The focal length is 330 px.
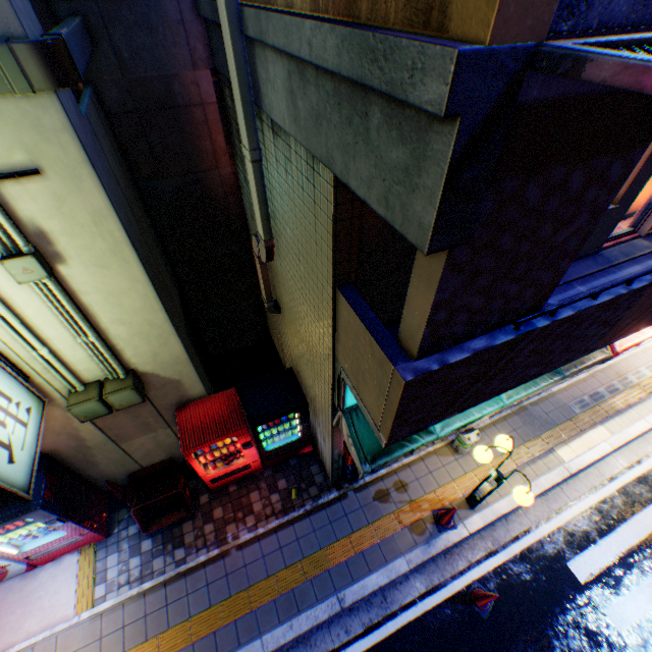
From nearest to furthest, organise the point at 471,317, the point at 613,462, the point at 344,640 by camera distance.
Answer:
the point at 471,317
the point at 344,640
the point at 613,462

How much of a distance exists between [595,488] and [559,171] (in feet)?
27.3

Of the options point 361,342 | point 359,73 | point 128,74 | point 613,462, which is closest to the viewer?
point 359,73

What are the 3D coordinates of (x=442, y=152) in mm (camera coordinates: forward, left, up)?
(1273, -456, 679)

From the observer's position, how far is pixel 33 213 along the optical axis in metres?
3.22

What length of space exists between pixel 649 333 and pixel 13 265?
981 cm

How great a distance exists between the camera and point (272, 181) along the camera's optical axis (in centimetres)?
397

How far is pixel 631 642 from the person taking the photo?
5.45 meters

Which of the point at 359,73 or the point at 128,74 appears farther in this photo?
the point at 128,74

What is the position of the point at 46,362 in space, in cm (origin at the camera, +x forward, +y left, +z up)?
(426, 366, -47)

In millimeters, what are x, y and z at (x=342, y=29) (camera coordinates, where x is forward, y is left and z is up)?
(1508, -78, 1374)

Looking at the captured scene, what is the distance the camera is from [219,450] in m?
6.15

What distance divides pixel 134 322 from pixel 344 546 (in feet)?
18.0

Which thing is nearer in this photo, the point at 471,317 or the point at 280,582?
the point at 471,317

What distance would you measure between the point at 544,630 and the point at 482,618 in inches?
40.2

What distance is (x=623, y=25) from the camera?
1296mm

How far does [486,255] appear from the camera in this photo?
1.95m

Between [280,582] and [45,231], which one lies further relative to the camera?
[280,582]

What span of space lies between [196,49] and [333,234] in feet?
14.4

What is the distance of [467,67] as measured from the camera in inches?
41.1

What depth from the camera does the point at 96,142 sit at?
364 centimetres

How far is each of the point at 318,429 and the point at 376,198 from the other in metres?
5.44

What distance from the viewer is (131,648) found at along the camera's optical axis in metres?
5.30
